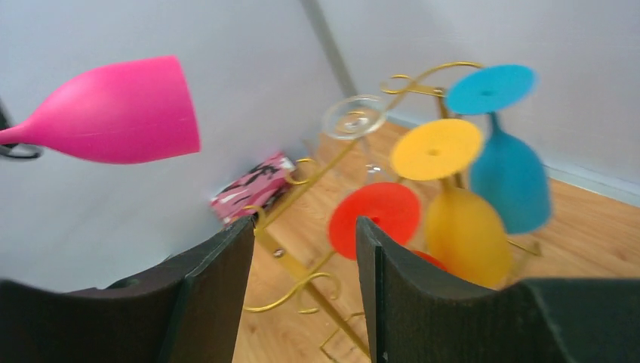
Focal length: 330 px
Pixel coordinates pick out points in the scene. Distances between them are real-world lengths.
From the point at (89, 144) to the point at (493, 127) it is 14 inches.
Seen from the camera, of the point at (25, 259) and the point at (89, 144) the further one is the point at (25, 259).
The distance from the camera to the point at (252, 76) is 34 inches.
